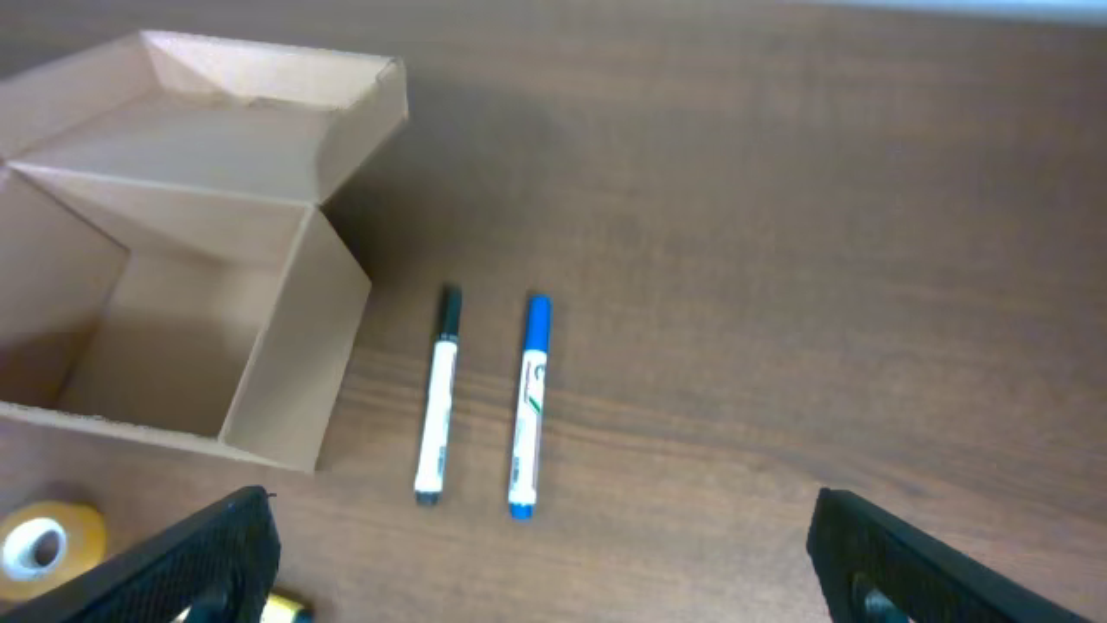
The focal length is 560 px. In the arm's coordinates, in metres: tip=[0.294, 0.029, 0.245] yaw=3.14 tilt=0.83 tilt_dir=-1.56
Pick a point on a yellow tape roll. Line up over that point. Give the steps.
Yellow tape roll: at (59, 526)
Going straight down, the gripper lands at: (557, 538)
Offset right in the image: about -0.293 m
Offset up in the image: about 0.004 m
Image right, in the arm's axes = (cos(yaw), sin(yaw)) = (cos(3.14), sin(3.14)) = (-1.000, 0.002)
Image up, in the arm's axes = (-sin(yaw), cos(yaw)) = (-0.002, -1.000)
Move = offset right * image right + offset up * image up = -0.293 * (-1.000, 0.002) + 0.004 * (-0.002, -1.000) = (0.293, -0.005) m
Target = tip + move = (0.294, 0.029) + (0.293, -0.005) = (0.587, 0.024) m
Distance to move = sqrt(0.293^2 + (-0.005)^2) = 0.293 m
Lined up before moving (within 0.02 m)? 0.293 >= 0.02, so no
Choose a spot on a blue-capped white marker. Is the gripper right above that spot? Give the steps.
Blue-capped white marker: at (537, 346)
Going straight down, the gripper lands at: (557, 538)
Offset right in the image: about -0.013 m
Offset up in the image: about 0.115 m
Image right, in the arm's axes = (cos(yaw), sin(yaw)) = (cos(3.14), sin(3.14)) = (-1.000, 0.002)
Image up, in the arm's axes = (-sin(yaw), cos(yaw)) = (-0.002, -1.000)
Move = offset right * image right + offset up * image up = -0.013 * (-1.000, 0.002) + 0.115 * (-0.002, -1.000) = (0.013, -0.115) m
Target = tip + move = (0.294, 0.029) + (0.013, -0.115) = (0.307, -0.086) m
Distance to move = sqrt(0.013^2 + (-0.115)^2) = 0.116 m
Lined up (within 0.02 m)? 0.116 >= 0.02, so no
